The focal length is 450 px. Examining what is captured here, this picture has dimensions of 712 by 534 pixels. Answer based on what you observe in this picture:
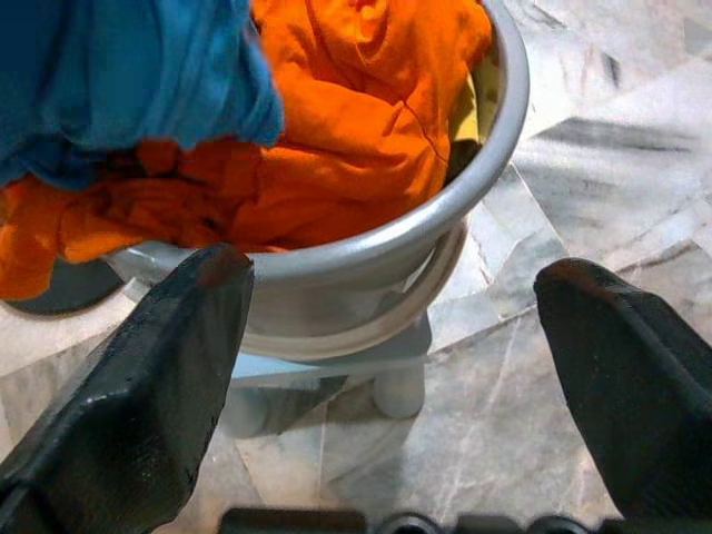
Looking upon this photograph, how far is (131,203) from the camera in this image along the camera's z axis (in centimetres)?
21.5

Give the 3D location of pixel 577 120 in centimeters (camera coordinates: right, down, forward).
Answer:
(50.8, -33.5, 102.0)

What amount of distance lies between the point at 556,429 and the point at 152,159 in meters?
0.737

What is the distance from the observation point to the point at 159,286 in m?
0.077

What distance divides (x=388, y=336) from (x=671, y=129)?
3.411 ft

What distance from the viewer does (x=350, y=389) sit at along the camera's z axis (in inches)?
29.64

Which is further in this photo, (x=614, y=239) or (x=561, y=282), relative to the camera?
(x=614, y=239)

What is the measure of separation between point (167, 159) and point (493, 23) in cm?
23.0

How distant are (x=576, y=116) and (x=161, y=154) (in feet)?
3.429

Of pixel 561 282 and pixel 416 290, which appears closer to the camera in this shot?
pixel 561 282

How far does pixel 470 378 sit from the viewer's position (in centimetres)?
76.3

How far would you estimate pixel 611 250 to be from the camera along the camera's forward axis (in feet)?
2.875

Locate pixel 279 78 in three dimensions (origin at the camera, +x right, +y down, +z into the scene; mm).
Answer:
(-39, -95, 225)

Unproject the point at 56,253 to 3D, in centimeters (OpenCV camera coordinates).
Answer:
(-14.4, -0.6, 21.2)

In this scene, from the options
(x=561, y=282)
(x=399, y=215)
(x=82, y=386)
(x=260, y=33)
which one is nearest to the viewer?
(x=82, y=386)

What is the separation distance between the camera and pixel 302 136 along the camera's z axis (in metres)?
0.232

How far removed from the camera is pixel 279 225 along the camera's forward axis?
0.255 m

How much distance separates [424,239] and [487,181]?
2.04 inches

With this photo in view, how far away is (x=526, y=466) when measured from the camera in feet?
2.312

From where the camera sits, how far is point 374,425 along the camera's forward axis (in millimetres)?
728

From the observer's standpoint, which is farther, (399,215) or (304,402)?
(304,402)

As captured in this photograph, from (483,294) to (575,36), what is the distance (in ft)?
2.598

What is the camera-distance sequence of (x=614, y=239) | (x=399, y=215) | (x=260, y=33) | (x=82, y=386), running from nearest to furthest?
(x=82, y=386) → (x=260, y=33) → (x=399, y=215) → (x=614, y=239)
